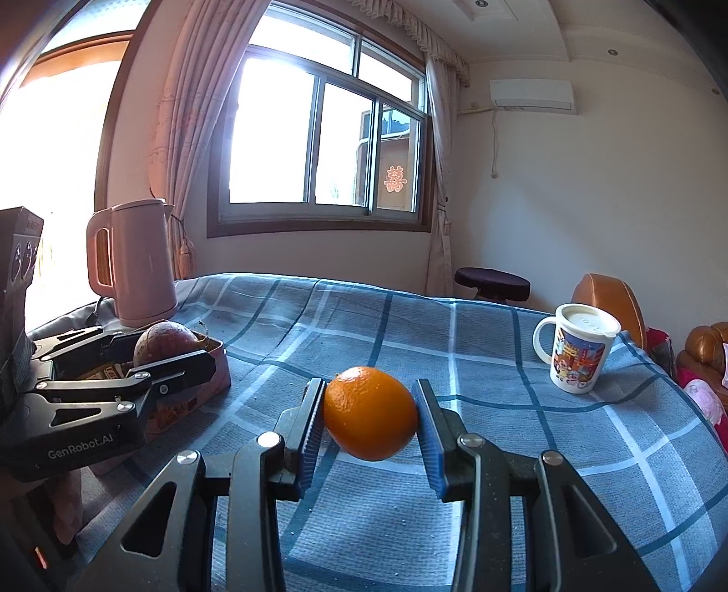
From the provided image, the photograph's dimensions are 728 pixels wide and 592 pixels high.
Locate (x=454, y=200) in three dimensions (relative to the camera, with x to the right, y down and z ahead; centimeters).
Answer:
(83.2, -107.2, 241.0)

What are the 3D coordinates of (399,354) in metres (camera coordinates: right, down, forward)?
(0.044, 0.054, 0.373)

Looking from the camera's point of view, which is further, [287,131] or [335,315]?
[287,131]

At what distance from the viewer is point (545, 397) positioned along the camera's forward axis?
0.282m

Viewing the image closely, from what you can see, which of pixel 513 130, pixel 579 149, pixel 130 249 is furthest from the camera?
pixel 513 130

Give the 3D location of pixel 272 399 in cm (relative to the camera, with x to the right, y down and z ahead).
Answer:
(-9.6, 8.7, 26.3)

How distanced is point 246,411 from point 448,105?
8.536 ft

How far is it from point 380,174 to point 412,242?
2.024 feet

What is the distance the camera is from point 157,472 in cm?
14.6

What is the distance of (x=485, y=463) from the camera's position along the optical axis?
6.4 cm

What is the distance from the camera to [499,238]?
7.258 ft

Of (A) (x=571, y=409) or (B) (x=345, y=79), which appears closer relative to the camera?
(A) (x=571, y=409)

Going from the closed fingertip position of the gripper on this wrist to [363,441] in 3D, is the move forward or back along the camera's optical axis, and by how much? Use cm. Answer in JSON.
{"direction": "back", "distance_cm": 3.7}

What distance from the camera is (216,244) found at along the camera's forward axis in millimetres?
1126

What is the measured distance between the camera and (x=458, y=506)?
15.2 centimetres

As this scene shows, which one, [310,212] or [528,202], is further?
[528,202]

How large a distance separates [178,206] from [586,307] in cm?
126.3

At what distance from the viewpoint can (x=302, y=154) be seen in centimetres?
140.4

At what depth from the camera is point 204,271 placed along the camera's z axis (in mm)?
1112

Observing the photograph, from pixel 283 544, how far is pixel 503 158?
2711 millimetres

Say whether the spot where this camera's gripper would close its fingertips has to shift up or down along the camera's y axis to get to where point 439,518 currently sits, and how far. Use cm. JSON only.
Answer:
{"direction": "down", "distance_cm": 10.1}

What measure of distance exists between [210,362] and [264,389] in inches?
5.68

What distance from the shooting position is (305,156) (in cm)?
141.8

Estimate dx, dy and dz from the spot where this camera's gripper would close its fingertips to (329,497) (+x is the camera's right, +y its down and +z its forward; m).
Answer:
(-0.027, 0.093, 0.036)

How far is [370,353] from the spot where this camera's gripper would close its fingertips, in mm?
243

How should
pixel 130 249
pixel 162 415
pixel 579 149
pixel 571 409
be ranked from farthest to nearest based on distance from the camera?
pixel 579 149 > pixel 130 249 > pixel 571 409 > pixel 162 415

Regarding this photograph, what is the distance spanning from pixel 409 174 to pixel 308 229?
120.9cm
